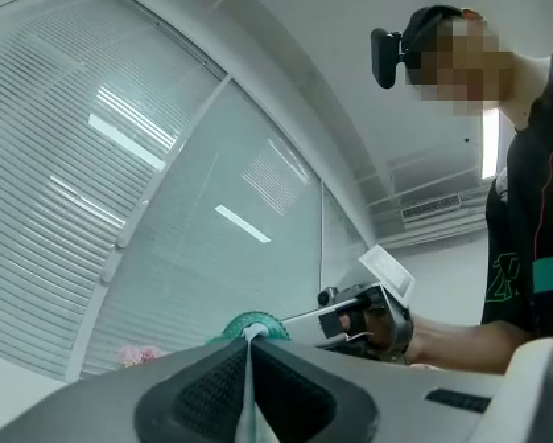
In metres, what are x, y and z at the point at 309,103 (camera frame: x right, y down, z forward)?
(0.413, -1.374, 2.192)

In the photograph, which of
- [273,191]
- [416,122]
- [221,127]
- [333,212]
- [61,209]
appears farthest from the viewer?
[416,122]

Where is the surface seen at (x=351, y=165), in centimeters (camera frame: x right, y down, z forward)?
(109.3, -80.2, 282.6)

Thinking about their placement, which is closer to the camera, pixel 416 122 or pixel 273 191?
pixel 273 191

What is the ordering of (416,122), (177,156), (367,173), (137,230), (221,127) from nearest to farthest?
(137,230)
(177,156)
(221,127)
(416,122)
(367,173)

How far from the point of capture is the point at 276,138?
1.343 metres

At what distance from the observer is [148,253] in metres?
0.493

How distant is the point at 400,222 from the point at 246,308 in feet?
11.026

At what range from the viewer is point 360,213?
2.637m

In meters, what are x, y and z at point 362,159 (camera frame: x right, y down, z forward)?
(1.207, -0.869, 2.703)

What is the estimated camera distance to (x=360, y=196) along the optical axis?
2.950m

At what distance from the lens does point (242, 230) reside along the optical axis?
0.835m

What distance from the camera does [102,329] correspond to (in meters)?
0.327

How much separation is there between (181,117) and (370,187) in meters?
2.968

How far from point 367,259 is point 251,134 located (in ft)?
3.590

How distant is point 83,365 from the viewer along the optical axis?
257 millimetres

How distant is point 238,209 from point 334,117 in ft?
6.762

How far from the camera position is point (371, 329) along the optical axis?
6.50 inches

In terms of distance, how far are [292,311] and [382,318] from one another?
0.862m

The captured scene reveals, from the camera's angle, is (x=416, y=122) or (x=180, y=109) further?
(x=416, y=122)

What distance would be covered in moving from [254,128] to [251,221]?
2.031 ft

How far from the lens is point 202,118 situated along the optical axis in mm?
828

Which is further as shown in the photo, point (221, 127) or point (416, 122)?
point (416, 122)
